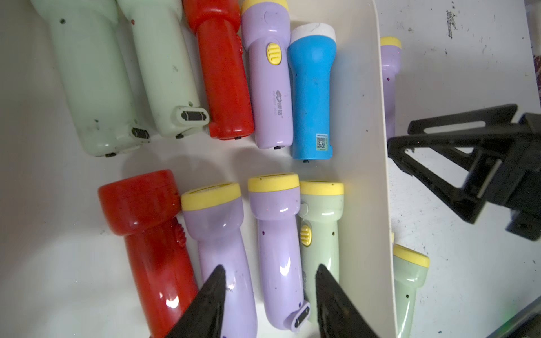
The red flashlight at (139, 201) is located 4 in from the end effector's fingertips.
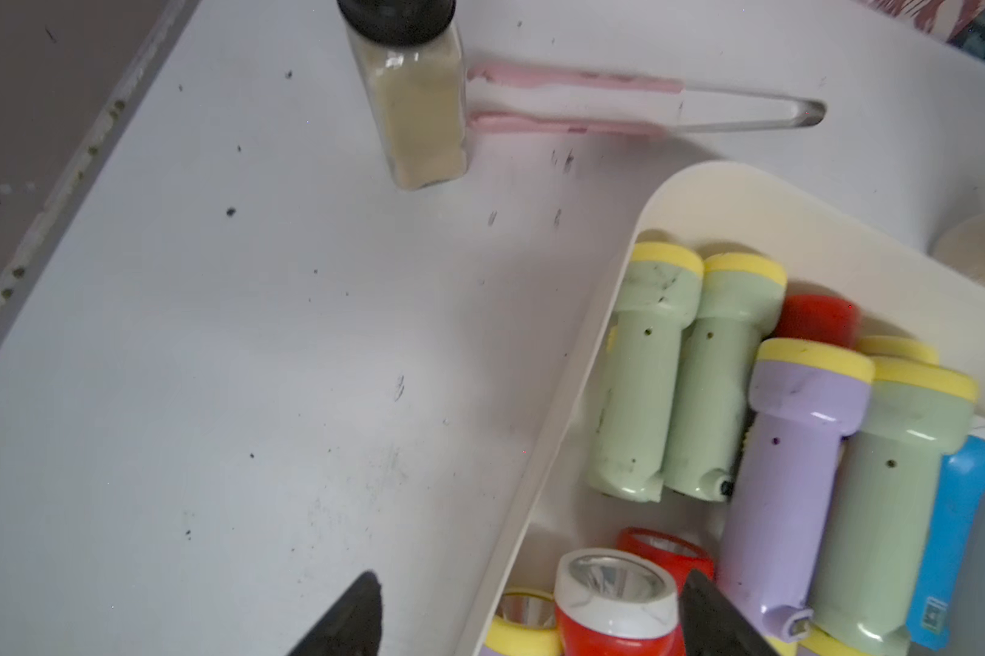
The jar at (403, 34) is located 7 in from the end effector's fingertips.
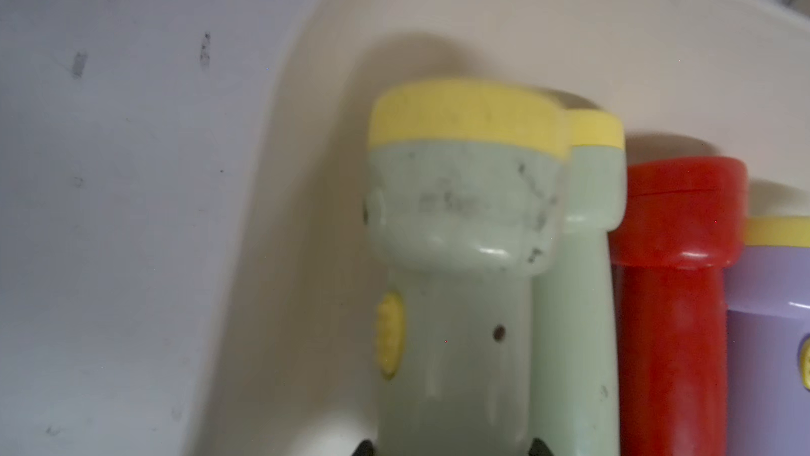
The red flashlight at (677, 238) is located 4 in from the end effector's fingertips.
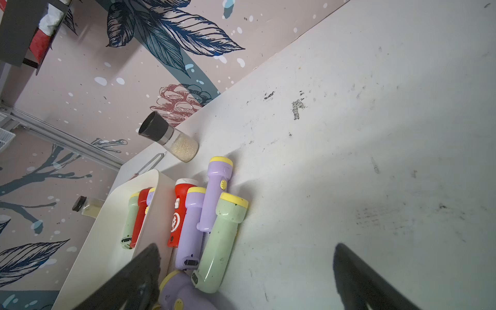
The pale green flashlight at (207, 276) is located 7 in from the end effector's fingertips.
